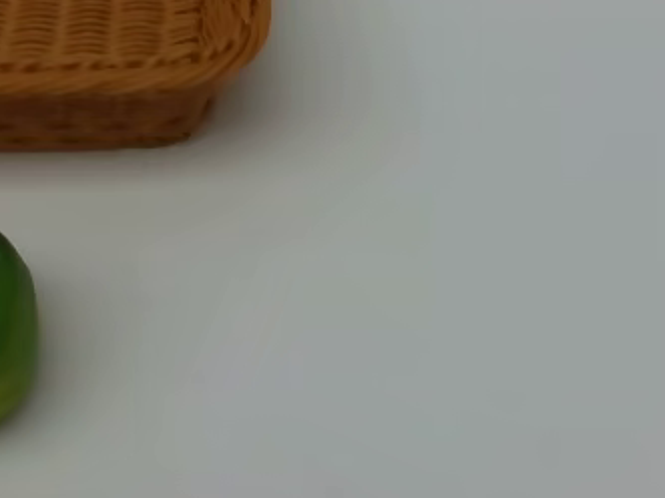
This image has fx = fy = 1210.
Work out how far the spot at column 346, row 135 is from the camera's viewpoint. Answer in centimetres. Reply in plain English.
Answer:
Measured from the camera, the spot at column 346, row 135 is 55.8 cm away.
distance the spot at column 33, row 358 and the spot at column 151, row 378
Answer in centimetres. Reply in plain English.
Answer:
The distance from the spot at column 33, row 358 to the spot at column 151, row 378 is 4.6 cm.
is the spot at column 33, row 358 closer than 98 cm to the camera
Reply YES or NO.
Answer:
YES
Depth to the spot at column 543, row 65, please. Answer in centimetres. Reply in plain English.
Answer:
The spot at column 543, row 65 lies at roughly 59.4 cm from the camera.
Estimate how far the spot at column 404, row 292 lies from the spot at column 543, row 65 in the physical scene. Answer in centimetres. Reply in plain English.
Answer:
Taking depth into account, the spot at column 543, row 65 and the spot at column 404, row 292 are 16.5 cm apart.
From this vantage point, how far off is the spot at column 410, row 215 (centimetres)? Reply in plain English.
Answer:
The camera sees the spot at column 410, row 215 at a depth of 52.3 cm.
